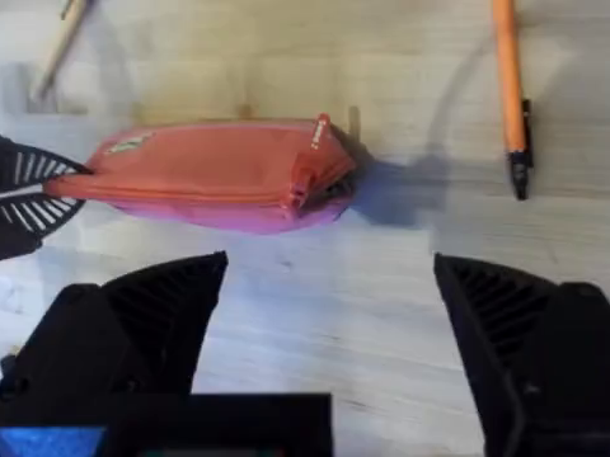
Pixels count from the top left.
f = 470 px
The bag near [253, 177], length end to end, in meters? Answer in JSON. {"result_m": 0.222}
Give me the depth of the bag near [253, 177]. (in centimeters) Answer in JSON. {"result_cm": 29.5}
